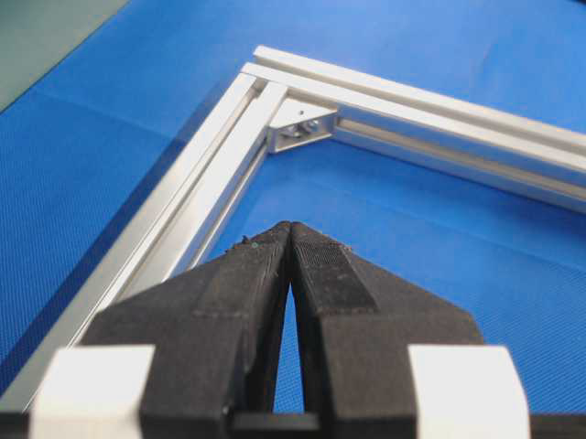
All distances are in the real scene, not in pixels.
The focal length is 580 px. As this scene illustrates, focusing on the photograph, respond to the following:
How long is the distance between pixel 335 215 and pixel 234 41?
160 mm

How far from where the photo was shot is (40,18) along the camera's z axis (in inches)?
14.98

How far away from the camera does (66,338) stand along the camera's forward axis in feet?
0.684

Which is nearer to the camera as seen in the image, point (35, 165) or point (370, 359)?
point (370, 359)

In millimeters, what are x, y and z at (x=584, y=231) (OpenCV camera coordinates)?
(156, 8, 299)

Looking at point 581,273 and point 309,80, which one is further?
point 309,80

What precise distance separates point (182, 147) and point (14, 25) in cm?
15.9

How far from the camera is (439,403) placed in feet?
0.203

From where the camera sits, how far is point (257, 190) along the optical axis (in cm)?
30.0

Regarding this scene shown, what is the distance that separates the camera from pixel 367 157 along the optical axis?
0.323 meters

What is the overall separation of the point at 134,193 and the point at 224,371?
0.239 metres

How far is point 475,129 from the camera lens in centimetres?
30.6

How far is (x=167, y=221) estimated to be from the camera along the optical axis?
254 millimetres

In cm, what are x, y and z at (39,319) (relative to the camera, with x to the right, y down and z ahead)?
(-10.2, 4.4, 24.4)

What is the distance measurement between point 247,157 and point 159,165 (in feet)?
0.168

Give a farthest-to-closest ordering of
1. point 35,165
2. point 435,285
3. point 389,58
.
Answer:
point 389,58, point 35,165, point 435,285

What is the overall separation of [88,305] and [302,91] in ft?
0.550

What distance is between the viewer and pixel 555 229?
0.298 m

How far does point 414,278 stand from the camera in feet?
0.889

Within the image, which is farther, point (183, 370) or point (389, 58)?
point (389, 58)

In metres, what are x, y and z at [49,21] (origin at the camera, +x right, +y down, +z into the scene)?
(-0.152, -0.127, 0.379)

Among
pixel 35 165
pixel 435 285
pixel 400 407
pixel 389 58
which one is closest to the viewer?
pixel 400 407

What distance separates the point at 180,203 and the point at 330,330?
20.0cm
